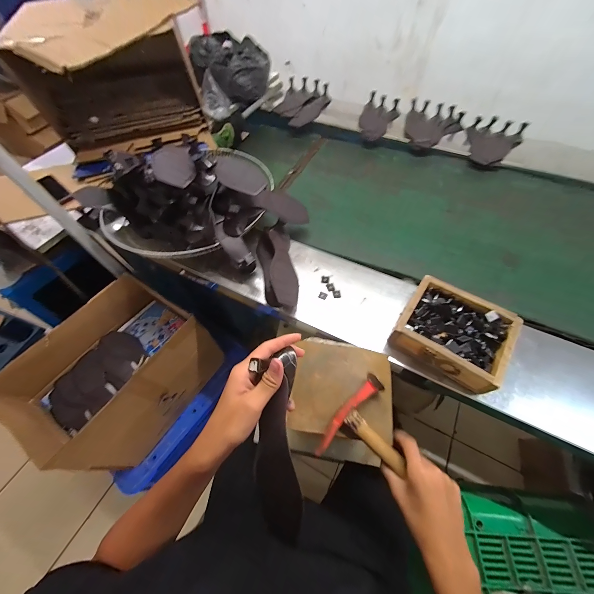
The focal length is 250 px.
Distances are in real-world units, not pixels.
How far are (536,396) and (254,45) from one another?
1458 mm

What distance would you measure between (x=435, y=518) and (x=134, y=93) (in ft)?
4.722

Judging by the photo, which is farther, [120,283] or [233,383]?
[120,283]

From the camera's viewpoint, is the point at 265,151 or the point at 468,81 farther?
the point at 468,81

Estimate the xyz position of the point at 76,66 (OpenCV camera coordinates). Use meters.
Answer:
(-0.536, -0.561, 0.620)

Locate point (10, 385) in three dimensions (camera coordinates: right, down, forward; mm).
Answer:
(-748, 231, 666)

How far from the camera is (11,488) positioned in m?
1.104

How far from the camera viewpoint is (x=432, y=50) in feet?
4.574

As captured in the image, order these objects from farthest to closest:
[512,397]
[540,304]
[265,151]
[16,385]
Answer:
[265,151] > [16,385] > [540,304] > [512,397]

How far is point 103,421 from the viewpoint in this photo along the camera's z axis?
0.618m

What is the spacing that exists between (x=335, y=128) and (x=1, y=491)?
206.9 cm

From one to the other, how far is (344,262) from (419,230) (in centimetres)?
25.0

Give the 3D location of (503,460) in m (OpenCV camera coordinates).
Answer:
(0.866, 0.687, 1.070)

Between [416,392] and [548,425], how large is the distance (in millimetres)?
512

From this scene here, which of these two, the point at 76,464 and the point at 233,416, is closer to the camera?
the point at 233,416

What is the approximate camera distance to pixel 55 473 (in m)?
1.224

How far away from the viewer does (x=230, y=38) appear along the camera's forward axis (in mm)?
1090

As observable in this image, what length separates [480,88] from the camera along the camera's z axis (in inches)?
54.75

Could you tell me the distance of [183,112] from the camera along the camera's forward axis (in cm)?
85.6

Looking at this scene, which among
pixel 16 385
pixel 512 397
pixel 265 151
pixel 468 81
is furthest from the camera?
pixel 468 81

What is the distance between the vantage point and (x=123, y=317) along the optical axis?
0.857 m

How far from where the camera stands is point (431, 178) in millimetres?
798

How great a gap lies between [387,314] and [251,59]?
3.646 ft
